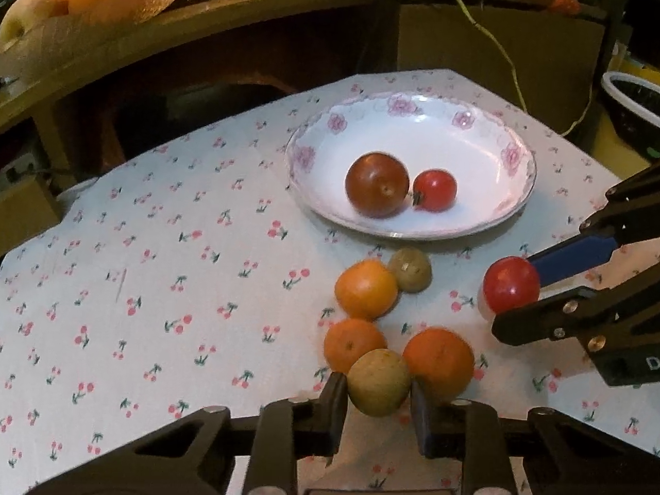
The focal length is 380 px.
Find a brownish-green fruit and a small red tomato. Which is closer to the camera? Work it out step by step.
Brownish-green fruit: pixel (410, 270), depth ~ 21.6 cm
Small red tomato: pixel (434, 189), depth ~ 24.8 cm
Depths: 21.6 < 24.8
Closer to the camera: brownish-green fruit
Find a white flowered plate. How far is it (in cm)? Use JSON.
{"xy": [457, 137], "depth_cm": 31.1}
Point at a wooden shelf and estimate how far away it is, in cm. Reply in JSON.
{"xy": [252, 3], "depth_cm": 27.4}
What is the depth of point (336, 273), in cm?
23.8
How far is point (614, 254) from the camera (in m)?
0.25
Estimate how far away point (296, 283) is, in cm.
23.5
